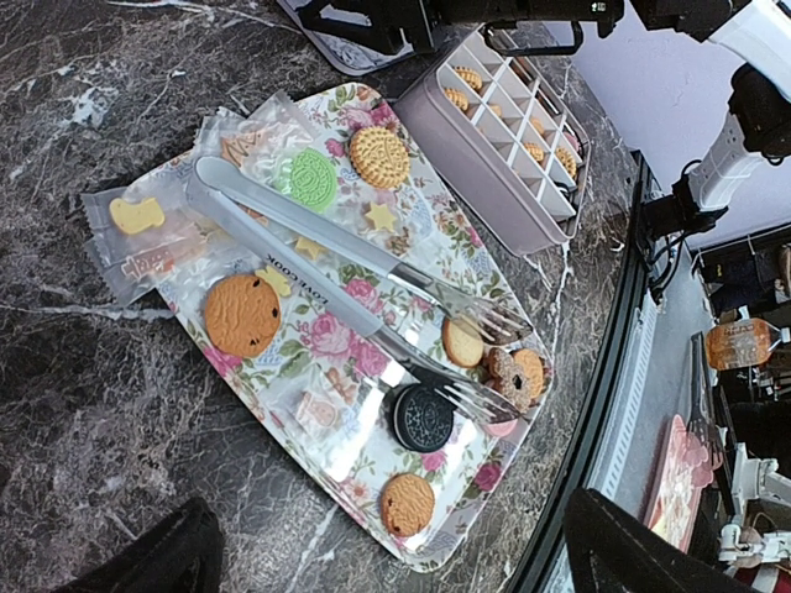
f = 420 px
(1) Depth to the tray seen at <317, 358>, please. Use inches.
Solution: 9.4 in
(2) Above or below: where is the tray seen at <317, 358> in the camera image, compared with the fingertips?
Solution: above
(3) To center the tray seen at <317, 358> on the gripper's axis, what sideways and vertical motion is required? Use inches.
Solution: left: 1.7 in / down: 1.6 in
